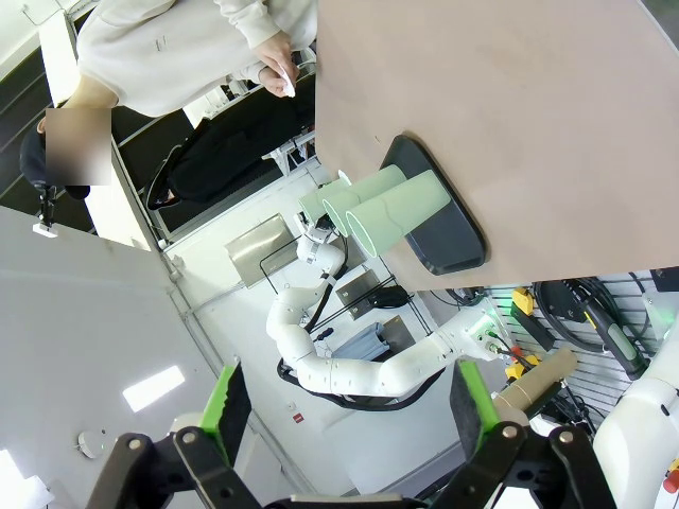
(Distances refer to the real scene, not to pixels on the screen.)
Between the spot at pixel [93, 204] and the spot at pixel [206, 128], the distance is 6.6ft.
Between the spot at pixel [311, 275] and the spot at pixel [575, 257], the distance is 13.8ft.
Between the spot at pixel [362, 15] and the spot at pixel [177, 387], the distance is 10.4ft.
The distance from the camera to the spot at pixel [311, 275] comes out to 14.9ft.
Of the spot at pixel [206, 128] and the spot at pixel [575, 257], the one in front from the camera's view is the spot at pixel [575, 257].
